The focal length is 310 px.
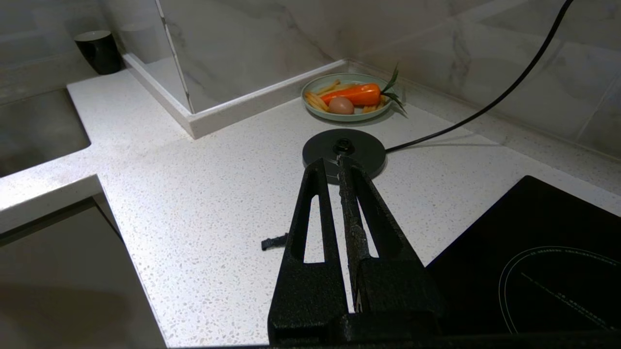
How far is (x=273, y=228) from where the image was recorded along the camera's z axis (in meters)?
0.420

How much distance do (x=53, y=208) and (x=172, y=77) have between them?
30.0 centimetres

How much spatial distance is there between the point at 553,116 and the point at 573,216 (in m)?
0.162

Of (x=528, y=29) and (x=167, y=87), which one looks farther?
(x=167, y=87)

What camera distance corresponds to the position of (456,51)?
1.786 ft

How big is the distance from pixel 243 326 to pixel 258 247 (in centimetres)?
10.1

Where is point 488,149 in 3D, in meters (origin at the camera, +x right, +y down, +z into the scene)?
(0.300, -0.047, 0.525)

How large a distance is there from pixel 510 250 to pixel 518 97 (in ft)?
0.886

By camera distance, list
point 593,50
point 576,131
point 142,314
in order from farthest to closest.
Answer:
point 142,314 → point 576,131 → point 593,50

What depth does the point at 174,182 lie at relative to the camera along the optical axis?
502mm

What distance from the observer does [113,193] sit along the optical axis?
0.491 metres

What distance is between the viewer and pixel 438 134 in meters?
0.521

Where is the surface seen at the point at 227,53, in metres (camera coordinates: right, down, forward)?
(-0.153, -0.226, 0.568)

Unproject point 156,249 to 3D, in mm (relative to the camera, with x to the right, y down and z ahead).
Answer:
(-201, 95, 403)

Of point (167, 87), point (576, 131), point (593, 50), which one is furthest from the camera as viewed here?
point (167, 87)

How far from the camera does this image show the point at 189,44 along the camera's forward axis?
519 millimetres

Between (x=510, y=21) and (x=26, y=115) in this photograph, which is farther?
(x=26, y=115)

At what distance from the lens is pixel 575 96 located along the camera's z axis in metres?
0.442

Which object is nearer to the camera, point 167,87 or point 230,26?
point 230,26

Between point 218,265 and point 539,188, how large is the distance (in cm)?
46.1

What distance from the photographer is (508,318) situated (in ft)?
1.025

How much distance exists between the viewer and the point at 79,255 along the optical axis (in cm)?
60.3

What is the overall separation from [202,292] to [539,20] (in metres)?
0.572
